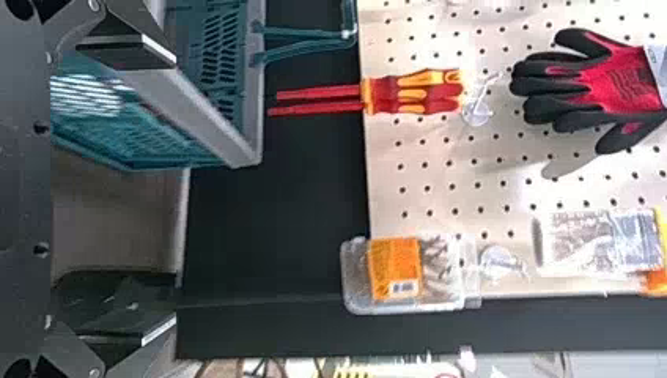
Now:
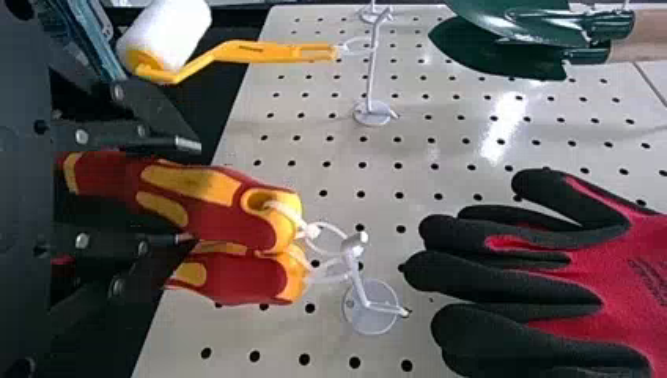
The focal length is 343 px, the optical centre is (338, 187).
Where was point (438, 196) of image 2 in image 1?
[505, 48]
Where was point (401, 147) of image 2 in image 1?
[480, 17]
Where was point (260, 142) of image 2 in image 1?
[386, 25]
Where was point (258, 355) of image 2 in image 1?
[424, 141]
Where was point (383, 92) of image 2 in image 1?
out of view
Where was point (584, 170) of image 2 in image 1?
[597, 21]
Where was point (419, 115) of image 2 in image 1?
out of view
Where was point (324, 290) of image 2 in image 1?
hidden
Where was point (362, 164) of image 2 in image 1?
[456, 33]
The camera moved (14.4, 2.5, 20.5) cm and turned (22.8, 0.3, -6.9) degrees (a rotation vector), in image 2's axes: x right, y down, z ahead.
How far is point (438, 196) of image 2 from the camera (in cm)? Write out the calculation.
In image 1: (505, 48)
Lens distortion: small
Without the rotation = (505, 48) rotated by (-22.8, -0.3, 6.9) degrees = (499, 210)
Disparity in x = 499 − 438 = 61 px
Pixels from centre = 499 − 338 = 161 px
Depth = (focal length × move right − pixels from centre × move ahead) ÷ disparity = (343 × 14.4 − 161 × 20.5) ÷ 61 = (4939.2 − 3300.5) ÷ 61 = 1638.7 ÷ 61 = 26.9 cm
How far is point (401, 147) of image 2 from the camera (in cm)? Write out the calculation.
In image 1: (480, 17)
Lens distortion: small
Without the rotation = (480, 17) rotated by (-22.8, -0.3, 6.9) degrees = (474, 181)
Disparity in x = 474 − 401 = 73 px
Pixels from centre = 474 − 338 = 136 px
Depth = (focal length × move right − pixels from centre × move ahead) ÷ disparity = (343 × 14.4 − 136 × 20.5) ÷ 73 = (4939.2 − 2788) ÷ 73 = 2151.2 ÷ 73 = 29.5 cm
